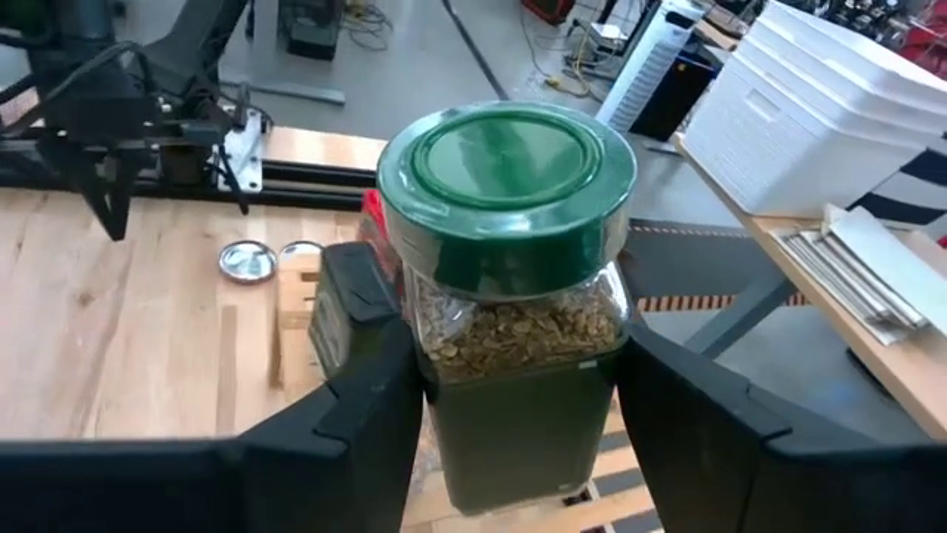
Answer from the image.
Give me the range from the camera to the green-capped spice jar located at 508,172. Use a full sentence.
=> The distance between the lens and the green-capped spice jar located at 508,172 is 0.08 meters.
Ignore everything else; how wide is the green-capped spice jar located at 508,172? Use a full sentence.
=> A gripper closing on the green-capped spice jar located at 508,172 needs an opening of about 0.04 meters.
